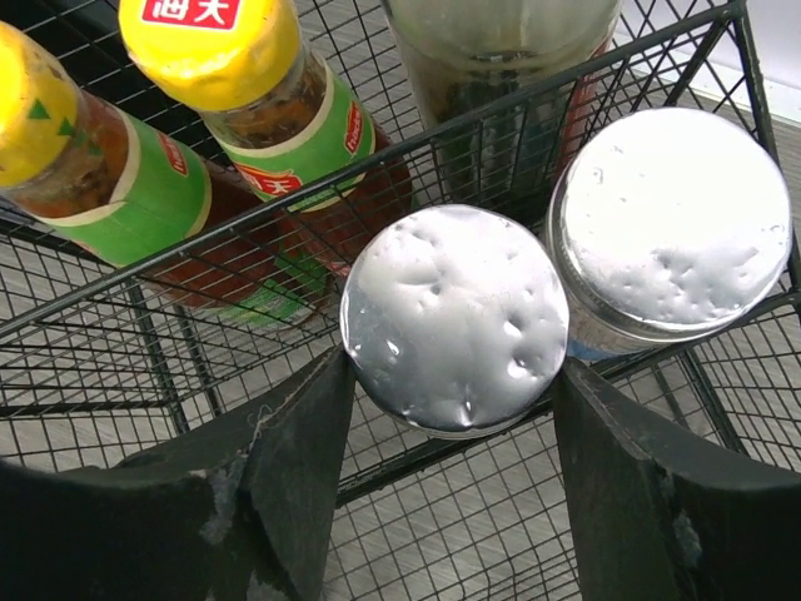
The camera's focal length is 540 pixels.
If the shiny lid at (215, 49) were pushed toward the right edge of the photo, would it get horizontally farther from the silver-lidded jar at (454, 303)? No.
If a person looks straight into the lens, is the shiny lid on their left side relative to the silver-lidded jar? No.
